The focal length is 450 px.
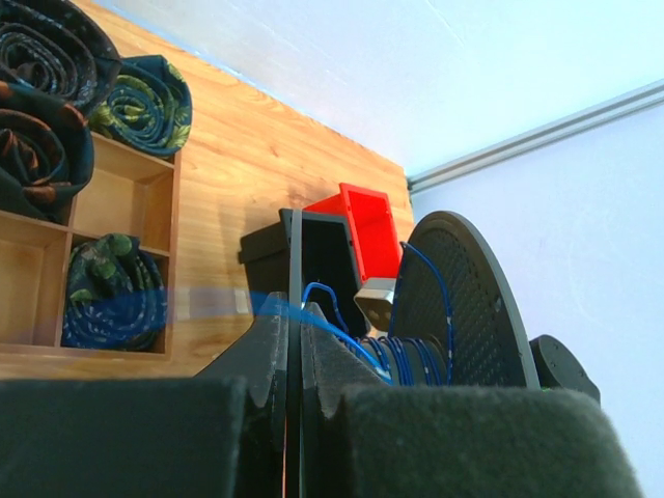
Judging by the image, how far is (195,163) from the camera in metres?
0.481

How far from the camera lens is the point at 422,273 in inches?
8.01

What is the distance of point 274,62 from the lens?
56.8cm

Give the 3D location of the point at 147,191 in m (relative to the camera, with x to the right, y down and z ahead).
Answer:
(-0.176, -0.055, 0.414)

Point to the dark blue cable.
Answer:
[422,359]

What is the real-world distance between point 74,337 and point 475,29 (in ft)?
1.842

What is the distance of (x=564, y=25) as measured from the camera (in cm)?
59.2

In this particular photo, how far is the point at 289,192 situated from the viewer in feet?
1.994

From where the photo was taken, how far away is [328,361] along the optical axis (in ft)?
0.300

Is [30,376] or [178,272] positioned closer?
[30,376]

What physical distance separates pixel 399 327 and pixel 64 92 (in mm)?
308

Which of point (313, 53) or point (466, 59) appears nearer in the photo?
point (313, 53)

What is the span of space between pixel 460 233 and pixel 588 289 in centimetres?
74.0

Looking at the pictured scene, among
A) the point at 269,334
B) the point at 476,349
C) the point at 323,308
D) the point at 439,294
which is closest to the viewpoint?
the point at 269,334

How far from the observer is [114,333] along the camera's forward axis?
30.4 cm

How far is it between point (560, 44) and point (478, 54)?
4.38 inches

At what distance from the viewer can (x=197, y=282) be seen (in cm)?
44.3

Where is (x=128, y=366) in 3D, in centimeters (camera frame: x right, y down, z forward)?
(-16.9, 9.8, 35.7)
